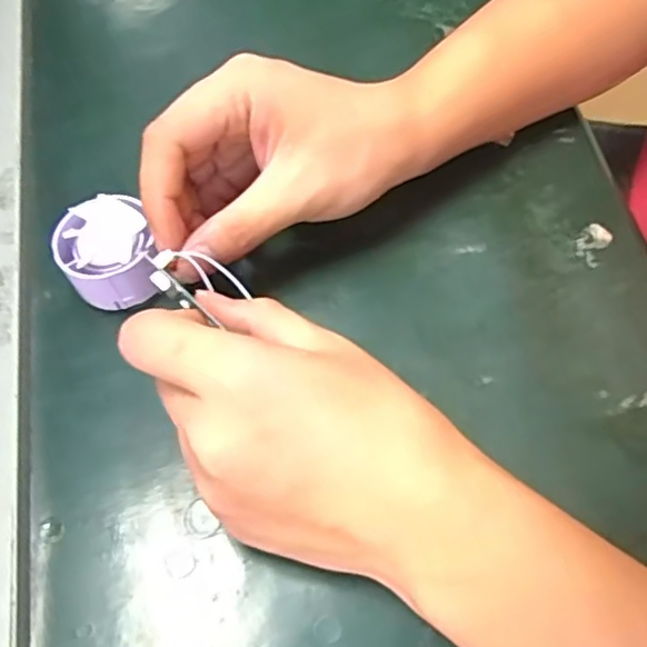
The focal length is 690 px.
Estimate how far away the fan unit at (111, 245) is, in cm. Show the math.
Endpoints: (104, 193), (104, 311)
Actual size ≈ 5.3 cm
Size in the image = 311 - 193 = 118 px
Depth = focal length × actual size / size in the image = 690 × 5.3 / 118 = 31.0 cm
